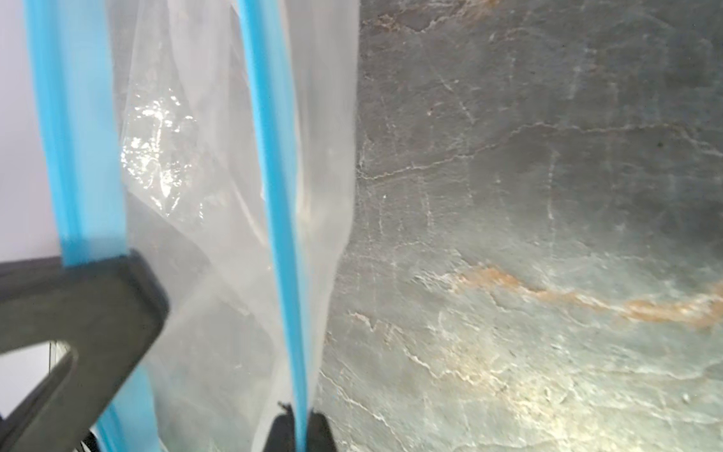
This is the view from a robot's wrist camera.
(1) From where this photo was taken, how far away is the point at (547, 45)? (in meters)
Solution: 0.153 meters.
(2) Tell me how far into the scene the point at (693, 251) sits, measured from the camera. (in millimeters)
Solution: 139 millimeters.
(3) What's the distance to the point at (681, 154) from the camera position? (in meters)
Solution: 0.137 meters.
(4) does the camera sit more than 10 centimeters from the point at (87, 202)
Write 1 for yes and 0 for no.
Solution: 0
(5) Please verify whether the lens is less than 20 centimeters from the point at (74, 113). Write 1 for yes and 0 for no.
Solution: 1
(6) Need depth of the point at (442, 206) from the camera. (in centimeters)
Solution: 18.2 centimeters.
